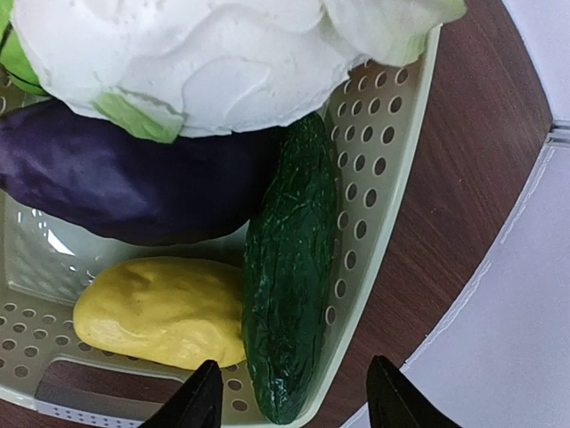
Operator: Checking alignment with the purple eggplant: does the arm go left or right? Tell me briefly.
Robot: The purple eggplant is positioned to the gripper's left.
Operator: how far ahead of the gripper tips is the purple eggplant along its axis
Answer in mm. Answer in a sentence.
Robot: Looking down the gripper's axis, the fingertips are behind the purple eggplant by 28 mm.
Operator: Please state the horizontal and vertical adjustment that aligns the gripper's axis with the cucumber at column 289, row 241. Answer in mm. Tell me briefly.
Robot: The gripper should go 2 mm left and 25 mm up.
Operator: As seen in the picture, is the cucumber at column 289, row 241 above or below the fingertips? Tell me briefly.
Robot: The cucumber at column 289, row 241 appears above the fingertips in the picture.
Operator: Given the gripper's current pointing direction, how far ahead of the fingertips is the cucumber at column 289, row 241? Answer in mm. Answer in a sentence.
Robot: Counting only the direction the gripper points, the cucumber is ahead of the jaw tips by 49 mm.
